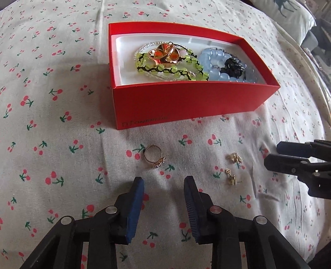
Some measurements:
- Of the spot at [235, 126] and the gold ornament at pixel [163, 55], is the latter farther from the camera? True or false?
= False
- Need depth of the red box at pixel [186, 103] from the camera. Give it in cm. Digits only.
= 12.6
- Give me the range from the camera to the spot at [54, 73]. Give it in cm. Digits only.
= 12.5
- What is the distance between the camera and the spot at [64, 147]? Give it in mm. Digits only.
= 108
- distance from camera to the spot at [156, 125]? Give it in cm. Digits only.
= 14.3
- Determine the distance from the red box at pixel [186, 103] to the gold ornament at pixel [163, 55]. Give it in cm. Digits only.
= 4.7
